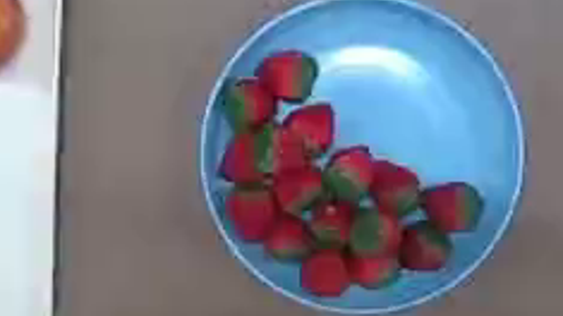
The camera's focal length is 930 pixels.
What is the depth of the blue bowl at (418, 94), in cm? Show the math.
True size ≈ 19.8 cm
Edges: (202, 154), (523, 154)
Size in the image = 523 − 202 = 321 px
Depth = focal length × true size / size in the image = 930 × 19.8 / 321 = 57.4 cm
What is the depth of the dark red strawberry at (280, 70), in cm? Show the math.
True size ≈ 3.5 cm
Edges: (261, 60), (312, 86)
Size in the image = √((312 − 261)² + (86 − 60)²) = 57 px
Depth = focal length × true size / size in the image = 930 × 3.5 / 57 = 57.1 cm
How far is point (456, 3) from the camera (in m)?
0.576
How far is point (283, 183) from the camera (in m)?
0.566
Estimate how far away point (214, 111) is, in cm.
56.8
